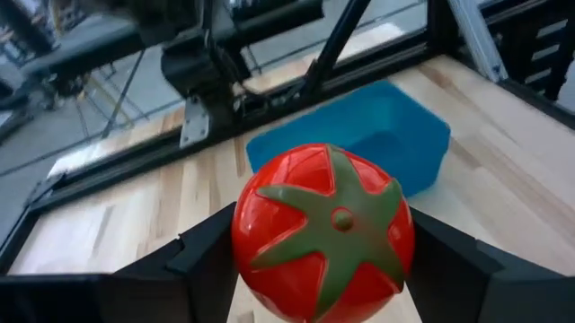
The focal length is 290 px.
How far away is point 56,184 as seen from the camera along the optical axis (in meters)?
0.529

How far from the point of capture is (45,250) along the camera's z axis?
438mm

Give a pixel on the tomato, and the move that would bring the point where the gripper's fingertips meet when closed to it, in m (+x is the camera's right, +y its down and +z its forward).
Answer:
(324, 231), offset (-0.001, -0.001, -0.032)

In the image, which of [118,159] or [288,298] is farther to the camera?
[118,159]

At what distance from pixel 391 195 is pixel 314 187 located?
0.023 m

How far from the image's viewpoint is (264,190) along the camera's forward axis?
0.083 meters

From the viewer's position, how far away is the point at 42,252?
43.8 centimetres

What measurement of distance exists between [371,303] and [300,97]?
0.422m

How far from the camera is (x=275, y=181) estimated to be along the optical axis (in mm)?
86

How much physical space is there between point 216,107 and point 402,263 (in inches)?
15.72

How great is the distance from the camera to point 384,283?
78 mm

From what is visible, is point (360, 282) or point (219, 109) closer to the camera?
point (360, 282)

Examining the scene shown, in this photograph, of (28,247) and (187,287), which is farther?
(28,247)

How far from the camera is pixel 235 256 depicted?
0.272 feet

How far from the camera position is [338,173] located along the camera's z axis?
8.5 cm

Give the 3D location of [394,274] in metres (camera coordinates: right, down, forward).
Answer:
(0.028, 0.030, 0.078)

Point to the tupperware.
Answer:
(377, 135)

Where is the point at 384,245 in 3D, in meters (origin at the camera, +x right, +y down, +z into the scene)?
(0.025, 0.022, 0.078)

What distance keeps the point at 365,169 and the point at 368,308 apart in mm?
39
